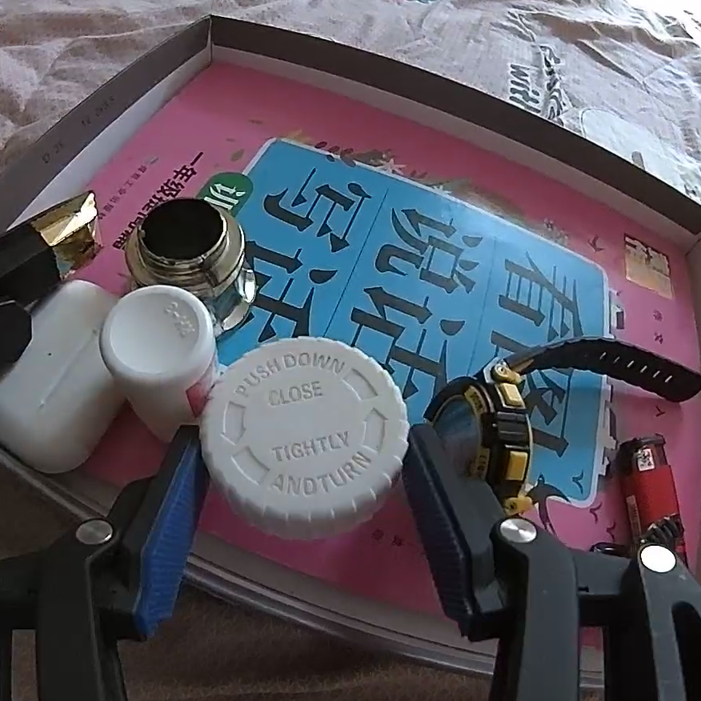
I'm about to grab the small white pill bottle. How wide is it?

2.5 cm

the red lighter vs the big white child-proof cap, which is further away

the red lighter

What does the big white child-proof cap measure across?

4.7 cm

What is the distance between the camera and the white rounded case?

12.2 cm

